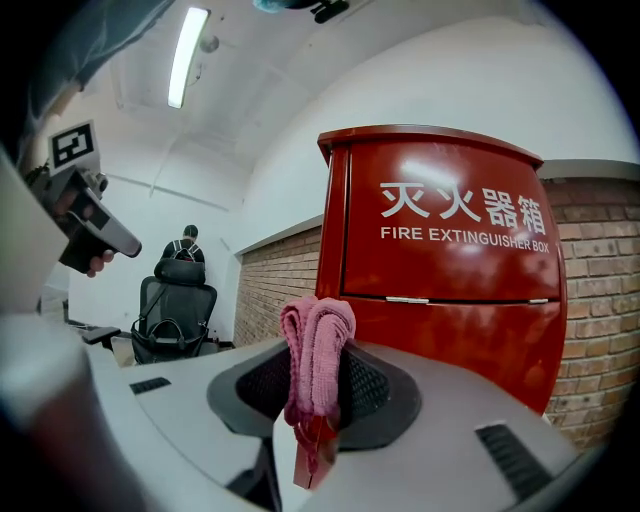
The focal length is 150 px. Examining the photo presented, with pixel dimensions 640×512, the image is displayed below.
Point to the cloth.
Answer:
[315, 334]

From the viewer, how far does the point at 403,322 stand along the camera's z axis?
114 millimetres

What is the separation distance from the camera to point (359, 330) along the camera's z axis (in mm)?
124

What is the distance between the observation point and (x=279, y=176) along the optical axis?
1.34 meters

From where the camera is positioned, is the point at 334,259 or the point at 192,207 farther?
the point at 192,207

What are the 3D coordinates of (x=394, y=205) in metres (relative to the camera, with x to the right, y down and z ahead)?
(0.077, -0.057, 0.136)

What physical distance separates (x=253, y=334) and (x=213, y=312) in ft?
3.34

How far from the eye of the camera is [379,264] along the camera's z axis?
131 mm

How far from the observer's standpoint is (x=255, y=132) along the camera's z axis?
1748 millimetres

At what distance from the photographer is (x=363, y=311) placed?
0.13 metres

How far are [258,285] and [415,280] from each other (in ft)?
5.25

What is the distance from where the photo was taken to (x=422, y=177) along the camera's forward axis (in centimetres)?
13.0

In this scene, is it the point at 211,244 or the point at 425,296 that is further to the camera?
the point at 211,244

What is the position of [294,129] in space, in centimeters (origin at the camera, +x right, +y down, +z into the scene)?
(-26.8, -156.0, 141.4)

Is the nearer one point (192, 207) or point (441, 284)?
point (441, 284)

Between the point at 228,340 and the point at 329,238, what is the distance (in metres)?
2.60

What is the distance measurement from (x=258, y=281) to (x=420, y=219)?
1.62 metres

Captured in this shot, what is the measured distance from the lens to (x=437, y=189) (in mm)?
122
